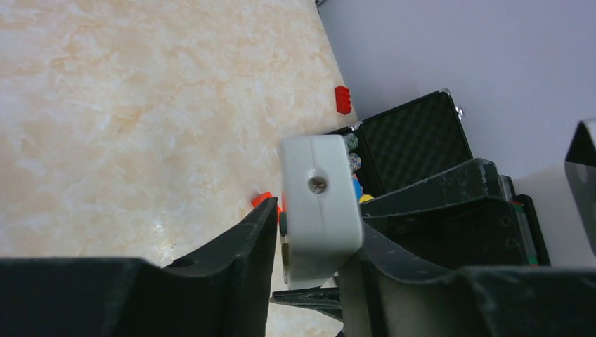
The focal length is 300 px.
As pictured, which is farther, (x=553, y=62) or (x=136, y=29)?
(x=553, y=62)

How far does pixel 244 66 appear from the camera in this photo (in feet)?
1.826

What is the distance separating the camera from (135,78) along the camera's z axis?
1.345 feet

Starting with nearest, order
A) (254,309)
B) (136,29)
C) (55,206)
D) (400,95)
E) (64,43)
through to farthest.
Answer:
1. (254,309)
2. (55,206)
3. (64,43)
4. (136,29)
5. (400,95)

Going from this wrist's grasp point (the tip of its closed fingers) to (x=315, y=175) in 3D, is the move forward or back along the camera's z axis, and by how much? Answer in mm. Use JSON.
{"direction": "back", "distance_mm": 60}

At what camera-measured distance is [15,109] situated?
31.5 cm

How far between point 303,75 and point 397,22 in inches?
10.93

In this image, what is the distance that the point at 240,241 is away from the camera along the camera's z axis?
0.092 meters

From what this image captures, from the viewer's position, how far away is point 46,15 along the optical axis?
1.162ft

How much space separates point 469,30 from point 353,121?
31.8 centimetres

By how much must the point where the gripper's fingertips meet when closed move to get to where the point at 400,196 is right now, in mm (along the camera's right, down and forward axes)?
(54, -4, 19)

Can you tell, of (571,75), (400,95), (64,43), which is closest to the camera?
(64,43)

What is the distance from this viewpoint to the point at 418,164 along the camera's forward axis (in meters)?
0.680

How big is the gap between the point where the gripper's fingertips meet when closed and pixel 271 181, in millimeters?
391

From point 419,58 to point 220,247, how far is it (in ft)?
2.496

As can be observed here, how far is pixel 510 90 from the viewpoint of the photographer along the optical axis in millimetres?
627

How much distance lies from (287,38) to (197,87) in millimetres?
283

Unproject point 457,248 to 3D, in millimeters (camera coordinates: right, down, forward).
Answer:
(81, 42, 157)

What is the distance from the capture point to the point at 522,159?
0.644m

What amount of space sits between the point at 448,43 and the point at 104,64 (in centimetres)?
66.8

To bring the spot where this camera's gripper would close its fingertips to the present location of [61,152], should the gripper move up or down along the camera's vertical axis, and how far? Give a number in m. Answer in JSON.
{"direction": "up", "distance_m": 0.037}

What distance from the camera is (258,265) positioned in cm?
9.8

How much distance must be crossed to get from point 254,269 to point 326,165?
0.038 meters

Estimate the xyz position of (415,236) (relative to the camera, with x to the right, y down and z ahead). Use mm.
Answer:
(68, 42, 185)

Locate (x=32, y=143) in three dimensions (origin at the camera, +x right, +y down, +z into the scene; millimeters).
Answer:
(-286, -26, 317)

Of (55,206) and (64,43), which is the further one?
(64,43)

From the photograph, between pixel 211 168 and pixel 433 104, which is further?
pixel 433 104
